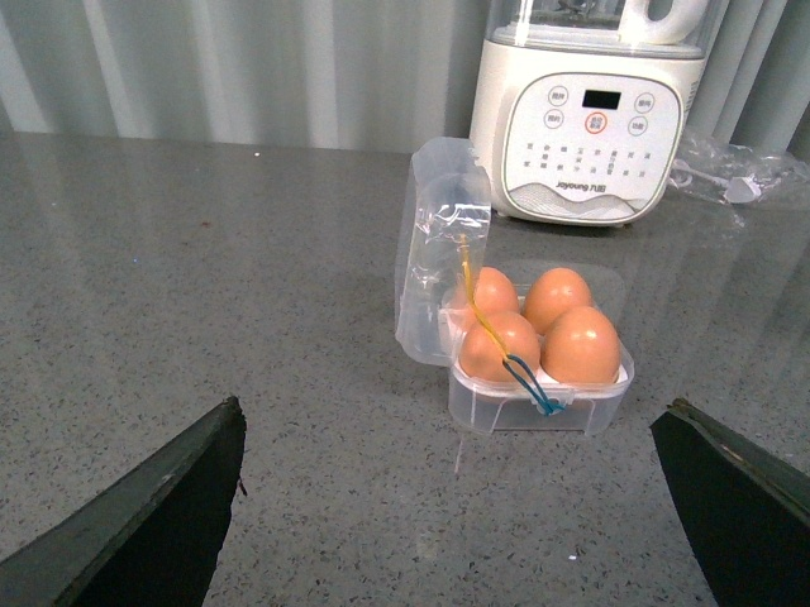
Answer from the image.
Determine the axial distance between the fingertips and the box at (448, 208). 14.5 cm
